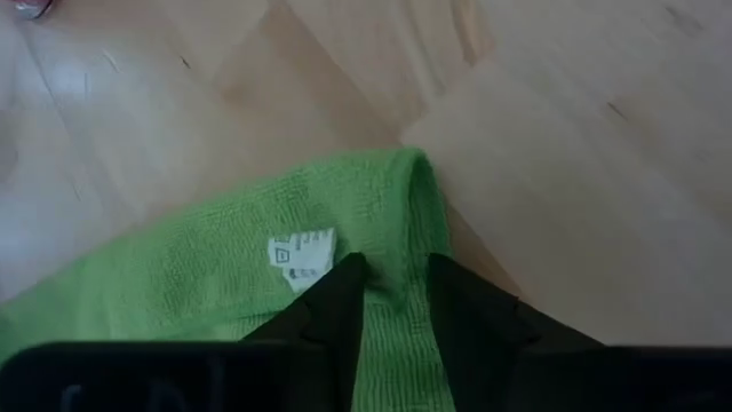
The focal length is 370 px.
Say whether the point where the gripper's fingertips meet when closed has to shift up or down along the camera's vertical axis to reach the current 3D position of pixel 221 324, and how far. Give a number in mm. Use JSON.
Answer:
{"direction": "down", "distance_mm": 26}

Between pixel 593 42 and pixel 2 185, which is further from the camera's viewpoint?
pixel 2 185

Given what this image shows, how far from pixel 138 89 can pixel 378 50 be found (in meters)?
0.13

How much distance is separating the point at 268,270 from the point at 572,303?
98 millimetres

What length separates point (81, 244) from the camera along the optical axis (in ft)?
0.65

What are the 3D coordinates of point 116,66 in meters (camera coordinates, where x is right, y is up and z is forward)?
(-0.132, 0.074, 0.191)

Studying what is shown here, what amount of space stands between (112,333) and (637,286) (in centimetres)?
20.7

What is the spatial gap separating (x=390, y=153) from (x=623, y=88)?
0.214 ft

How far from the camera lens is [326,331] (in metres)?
0.06

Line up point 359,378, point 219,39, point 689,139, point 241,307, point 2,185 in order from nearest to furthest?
point 689,139
point 359,378
point 241,307
point 219,39
point 2,185

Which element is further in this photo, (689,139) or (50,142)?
(50,142)

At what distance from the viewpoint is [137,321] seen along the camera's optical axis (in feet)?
0.53

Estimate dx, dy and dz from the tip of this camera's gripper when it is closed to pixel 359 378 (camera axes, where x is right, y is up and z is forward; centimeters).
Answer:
(-1.3, -3.4, 0.8)

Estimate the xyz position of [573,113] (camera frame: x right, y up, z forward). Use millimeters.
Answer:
(56, 26, 101)

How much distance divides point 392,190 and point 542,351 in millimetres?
66

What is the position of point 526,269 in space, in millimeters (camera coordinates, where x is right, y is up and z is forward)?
(45, -17, 105)

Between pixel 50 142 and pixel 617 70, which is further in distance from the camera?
pixel 50 142

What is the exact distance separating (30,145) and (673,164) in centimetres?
31.5

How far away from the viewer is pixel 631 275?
0.309 ft

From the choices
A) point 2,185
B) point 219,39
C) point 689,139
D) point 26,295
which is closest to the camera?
point 689,139

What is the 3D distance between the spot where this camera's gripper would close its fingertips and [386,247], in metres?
0.009

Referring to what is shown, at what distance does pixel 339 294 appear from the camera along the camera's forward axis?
3.03 inches

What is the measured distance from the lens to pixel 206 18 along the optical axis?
0.16 m

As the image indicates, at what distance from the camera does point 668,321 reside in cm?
9.1

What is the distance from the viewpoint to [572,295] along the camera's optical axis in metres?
0.10

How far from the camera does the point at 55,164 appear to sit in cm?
21.2

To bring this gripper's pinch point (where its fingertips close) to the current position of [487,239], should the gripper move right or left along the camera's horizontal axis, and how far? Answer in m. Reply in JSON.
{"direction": "right", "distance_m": 0.025}
